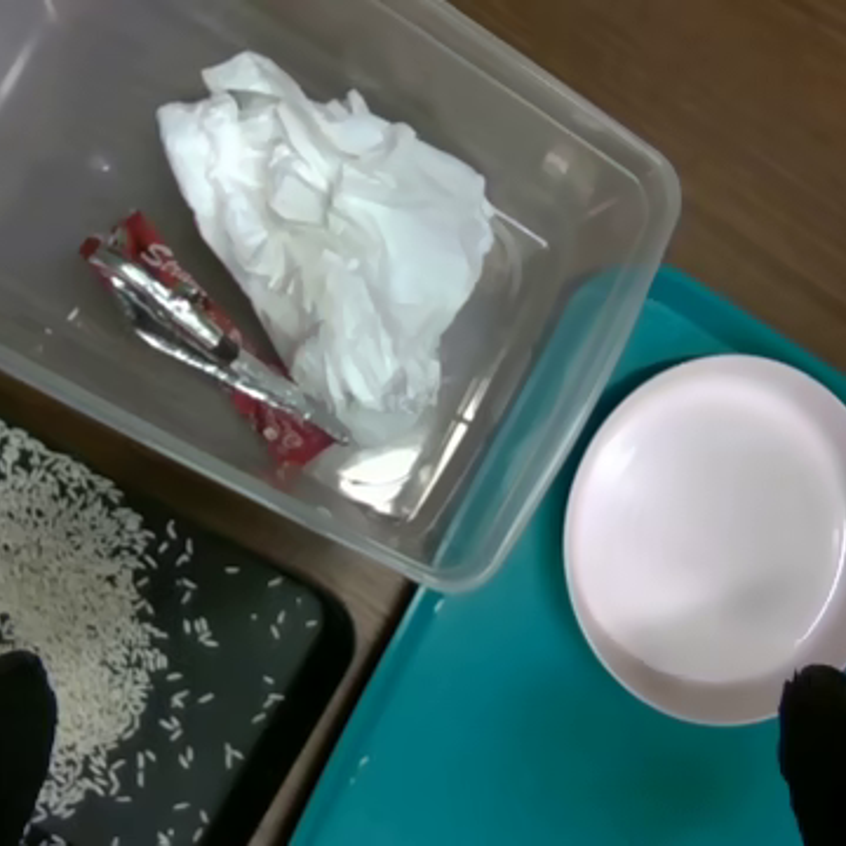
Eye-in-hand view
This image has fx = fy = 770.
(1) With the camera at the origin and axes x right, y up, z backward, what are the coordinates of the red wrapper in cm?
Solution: -8.5, 3.4, -30.1
